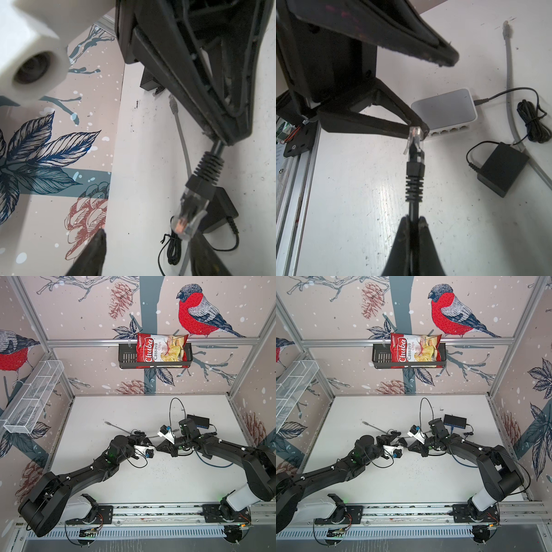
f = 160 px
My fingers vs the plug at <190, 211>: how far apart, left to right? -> Roughly 24 mm to the right for the plug at <190, 211>.
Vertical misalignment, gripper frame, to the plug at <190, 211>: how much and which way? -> Should be 22 mm up.
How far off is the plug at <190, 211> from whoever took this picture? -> Roughly 82 mm from the viewpoint.
